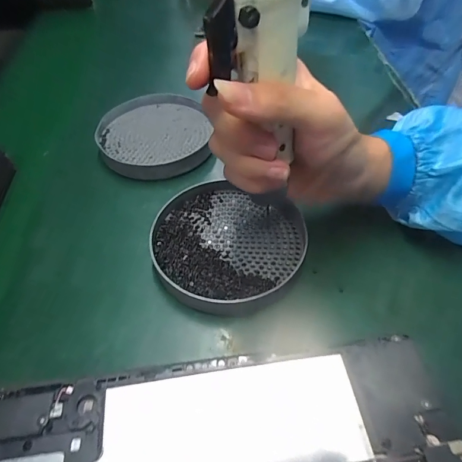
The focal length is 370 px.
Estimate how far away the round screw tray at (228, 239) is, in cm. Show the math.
Endpoints: (149, 247), (307, 247)
True span ~ 12.3 cm
Apparent span = 307 - 149 = 158 px
Distance from the camera = focal length * true span / apparent span = 370 * 12.3 / 158 = 28.8 cm
